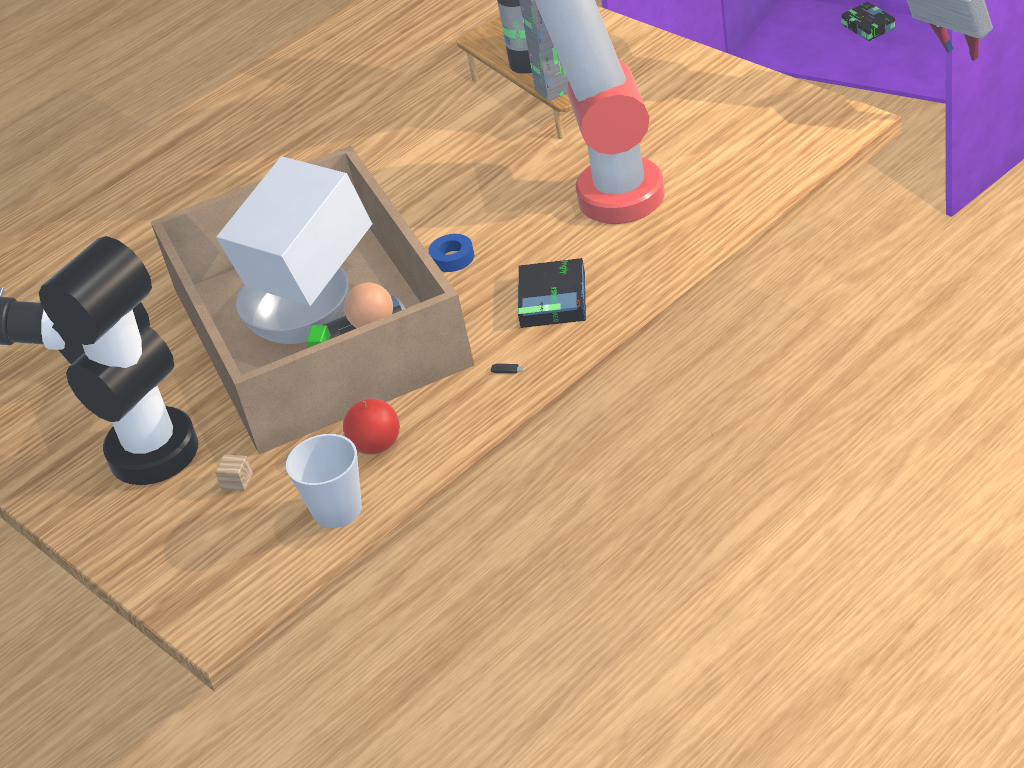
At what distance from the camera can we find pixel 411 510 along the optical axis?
2.202 m

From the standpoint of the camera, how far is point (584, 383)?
2.347 meters

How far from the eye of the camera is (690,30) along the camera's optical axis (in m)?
3.826

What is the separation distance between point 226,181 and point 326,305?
39.1 cm

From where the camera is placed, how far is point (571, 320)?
2412 mm

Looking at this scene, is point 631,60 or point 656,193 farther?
point 631,60

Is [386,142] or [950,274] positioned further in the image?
[950,274]

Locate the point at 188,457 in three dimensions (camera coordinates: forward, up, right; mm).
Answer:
(2318, -93, -408)

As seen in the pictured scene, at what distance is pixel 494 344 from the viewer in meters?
2.407

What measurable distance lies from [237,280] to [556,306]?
488mm

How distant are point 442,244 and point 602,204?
229mm

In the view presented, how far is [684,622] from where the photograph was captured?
2.848 metres

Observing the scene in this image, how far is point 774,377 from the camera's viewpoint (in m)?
3.228

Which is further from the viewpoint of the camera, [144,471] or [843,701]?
[843,701]

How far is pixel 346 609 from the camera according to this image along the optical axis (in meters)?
2.980

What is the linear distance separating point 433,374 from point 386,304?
0.362 feet

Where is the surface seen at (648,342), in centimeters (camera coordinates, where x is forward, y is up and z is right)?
(335.1, 7.6, 24.9)

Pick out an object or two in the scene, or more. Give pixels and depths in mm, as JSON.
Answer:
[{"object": "box", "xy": [551, 293], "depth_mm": 2426}]
